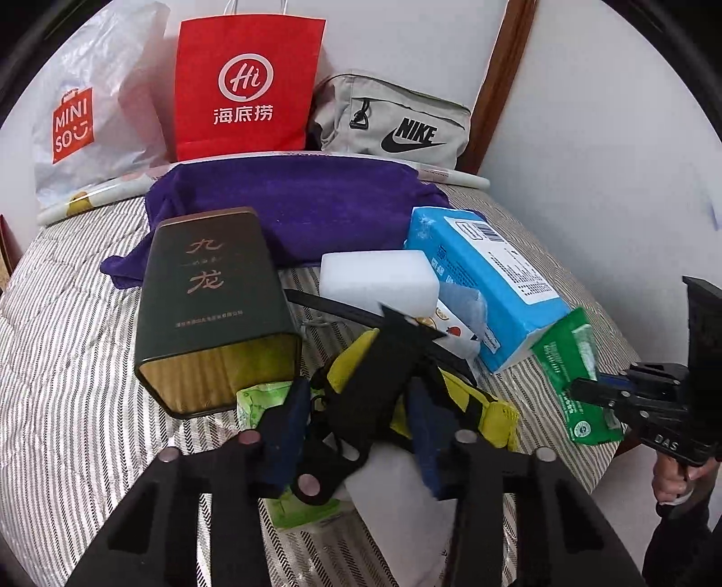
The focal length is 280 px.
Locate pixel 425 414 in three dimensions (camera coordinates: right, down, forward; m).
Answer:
(0.024, 0.034, 0.089)

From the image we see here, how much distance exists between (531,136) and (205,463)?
0.806 m

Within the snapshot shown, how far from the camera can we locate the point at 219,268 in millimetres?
129

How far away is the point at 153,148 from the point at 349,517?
504 mm

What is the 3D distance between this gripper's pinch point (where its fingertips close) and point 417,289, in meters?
0.085

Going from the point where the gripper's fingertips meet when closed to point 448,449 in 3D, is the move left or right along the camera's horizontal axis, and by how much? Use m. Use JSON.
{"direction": "right", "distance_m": 0.027}

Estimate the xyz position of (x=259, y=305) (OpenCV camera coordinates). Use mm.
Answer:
(-43, -4, 119)

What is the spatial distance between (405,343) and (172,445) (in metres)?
0.135

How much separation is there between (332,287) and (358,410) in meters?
0.094

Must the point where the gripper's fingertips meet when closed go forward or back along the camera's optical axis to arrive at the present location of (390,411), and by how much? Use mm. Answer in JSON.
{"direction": "back", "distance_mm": 29}

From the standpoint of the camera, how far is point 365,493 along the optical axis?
0.087 metres

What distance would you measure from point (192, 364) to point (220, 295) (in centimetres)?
3.4

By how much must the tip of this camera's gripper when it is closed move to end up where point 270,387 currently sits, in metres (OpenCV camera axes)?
(-0.043, 0.002, 0.002)

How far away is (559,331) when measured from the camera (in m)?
0.170

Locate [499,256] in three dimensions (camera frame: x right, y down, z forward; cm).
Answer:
(11.8, -4.8, 20.6)

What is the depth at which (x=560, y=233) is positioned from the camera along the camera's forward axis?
51.0 cm

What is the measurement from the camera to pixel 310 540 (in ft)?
0.338

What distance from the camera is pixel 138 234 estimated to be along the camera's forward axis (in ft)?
0.741

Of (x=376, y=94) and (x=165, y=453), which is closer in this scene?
(x=165, y=453)

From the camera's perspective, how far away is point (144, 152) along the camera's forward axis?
0.269m

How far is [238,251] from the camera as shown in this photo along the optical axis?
14.1 cm

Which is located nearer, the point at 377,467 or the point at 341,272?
the point at 377,467

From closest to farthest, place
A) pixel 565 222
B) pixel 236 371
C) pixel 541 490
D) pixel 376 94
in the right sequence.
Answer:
pixel 541 490 < pixel 236 371 < pixel 376 94 < pixel 565 222

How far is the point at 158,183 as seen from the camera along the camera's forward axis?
25.6 cm

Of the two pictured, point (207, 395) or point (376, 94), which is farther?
point (376, 94)

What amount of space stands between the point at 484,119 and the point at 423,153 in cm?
32.8

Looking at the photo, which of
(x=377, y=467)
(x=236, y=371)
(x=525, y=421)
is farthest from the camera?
(x=525, y=421)
